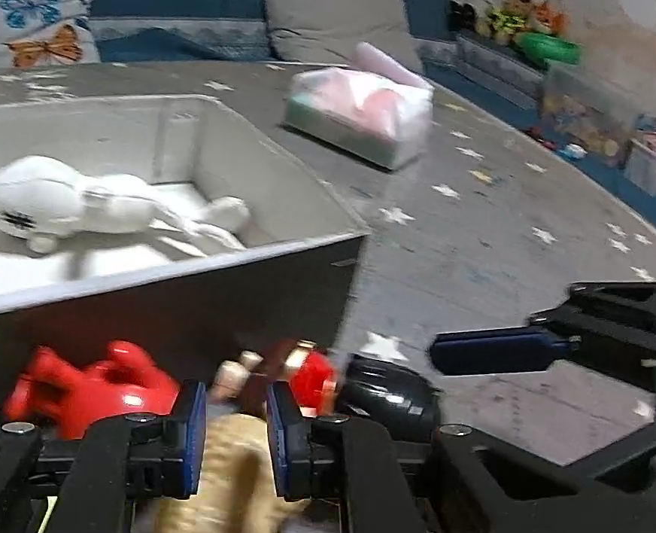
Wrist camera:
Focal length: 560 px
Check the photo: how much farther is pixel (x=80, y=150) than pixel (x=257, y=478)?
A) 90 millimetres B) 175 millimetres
B
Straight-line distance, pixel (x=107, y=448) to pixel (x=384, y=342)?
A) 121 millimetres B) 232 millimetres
B
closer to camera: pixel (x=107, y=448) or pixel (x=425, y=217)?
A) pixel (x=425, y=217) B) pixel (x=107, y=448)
B
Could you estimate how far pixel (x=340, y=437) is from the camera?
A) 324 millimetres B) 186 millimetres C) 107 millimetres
C
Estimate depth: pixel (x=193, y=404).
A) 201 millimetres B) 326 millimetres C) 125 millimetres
C
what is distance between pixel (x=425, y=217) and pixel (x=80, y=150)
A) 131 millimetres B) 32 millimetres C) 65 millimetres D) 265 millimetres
D
